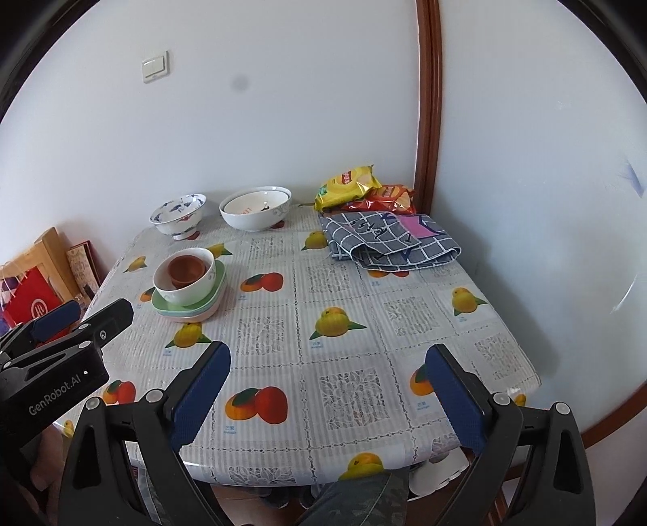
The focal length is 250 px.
Assess if pixel 368,313 is at a larger distance from the camera than pixel 360,191.
No.
Compare the depth of pixel 515,290 and pixel 219,129. Which is farther?
That would be pixel 219,129.
Pixel 201,197 is how far from the camera?
647 millimeters, roughly.
